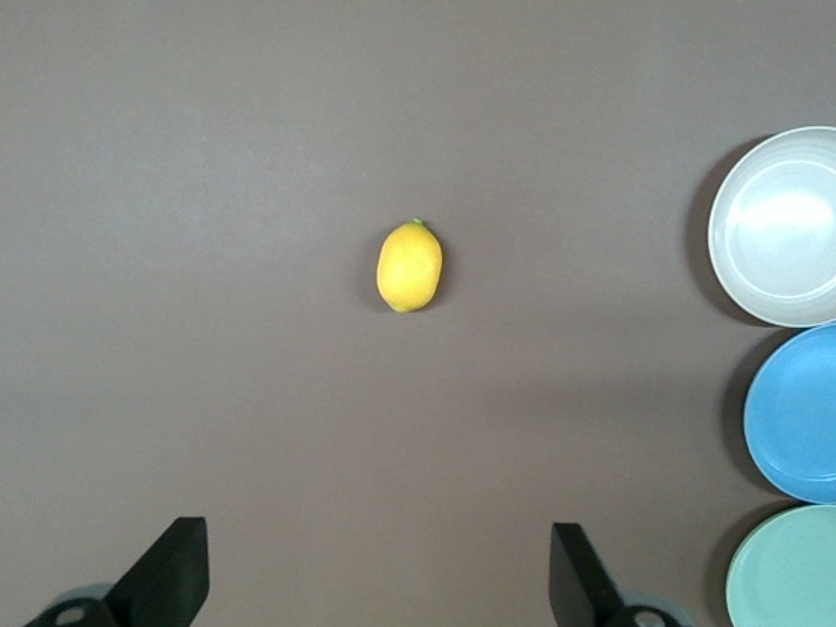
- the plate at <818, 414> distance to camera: 624 millimeters
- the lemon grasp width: 61 millimeters
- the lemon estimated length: 87 millimeters
